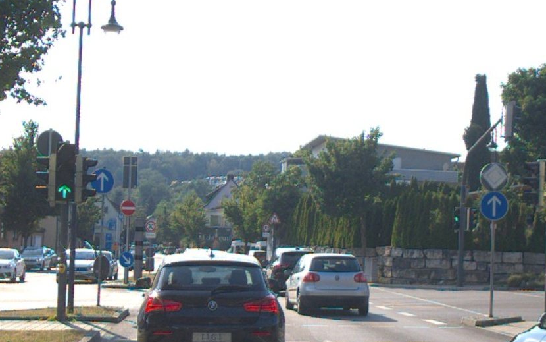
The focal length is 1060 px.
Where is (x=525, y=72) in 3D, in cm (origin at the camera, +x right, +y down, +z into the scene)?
(1150, -426, 4960)

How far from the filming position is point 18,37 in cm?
1033

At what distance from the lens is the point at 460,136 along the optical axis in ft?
253

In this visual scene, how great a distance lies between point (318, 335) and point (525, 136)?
98.8 ft

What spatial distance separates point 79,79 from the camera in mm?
23413

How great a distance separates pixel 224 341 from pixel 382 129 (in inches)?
1816

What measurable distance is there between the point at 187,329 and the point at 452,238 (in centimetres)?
4016

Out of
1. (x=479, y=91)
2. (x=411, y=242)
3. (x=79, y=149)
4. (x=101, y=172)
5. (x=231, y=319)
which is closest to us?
(x=231, y=319)

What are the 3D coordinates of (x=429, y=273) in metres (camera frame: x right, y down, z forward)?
(7.39, 4.64, 50.46)

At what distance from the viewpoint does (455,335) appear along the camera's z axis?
2001cm

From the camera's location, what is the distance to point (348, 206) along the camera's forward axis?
55150 mm

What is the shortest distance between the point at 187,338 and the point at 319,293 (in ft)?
45.7

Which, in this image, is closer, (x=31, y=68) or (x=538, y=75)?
(x=31, y=68)

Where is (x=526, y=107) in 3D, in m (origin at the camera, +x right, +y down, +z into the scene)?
(10.98, -2.60, 47.20)

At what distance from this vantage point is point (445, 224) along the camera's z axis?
50880 mm

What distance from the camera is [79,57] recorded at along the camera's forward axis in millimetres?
23401

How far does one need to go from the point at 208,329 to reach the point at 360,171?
4382 cm

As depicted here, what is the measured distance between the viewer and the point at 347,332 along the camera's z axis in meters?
20.1

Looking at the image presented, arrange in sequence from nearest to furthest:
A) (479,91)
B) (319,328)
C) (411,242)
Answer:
1. (319,328)
2. (411,242)
3. (479,91)

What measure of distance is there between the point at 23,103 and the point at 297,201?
68424 millimetres

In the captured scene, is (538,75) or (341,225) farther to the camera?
(341,225)

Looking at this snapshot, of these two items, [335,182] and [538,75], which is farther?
[335,182]

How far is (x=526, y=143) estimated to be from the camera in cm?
4791
